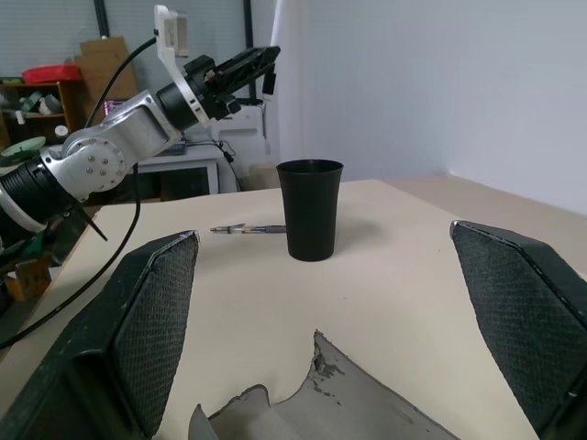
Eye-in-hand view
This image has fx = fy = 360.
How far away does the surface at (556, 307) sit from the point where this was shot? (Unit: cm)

6.2 centimetres

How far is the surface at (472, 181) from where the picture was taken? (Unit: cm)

80.1 centimetres

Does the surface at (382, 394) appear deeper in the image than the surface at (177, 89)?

No

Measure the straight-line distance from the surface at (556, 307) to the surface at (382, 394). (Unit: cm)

20.0 centimetres

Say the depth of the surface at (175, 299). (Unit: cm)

8.1 centimetres

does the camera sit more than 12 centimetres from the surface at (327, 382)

Yes

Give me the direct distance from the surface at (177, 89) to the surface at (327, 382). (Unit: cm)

30.8 centimetres

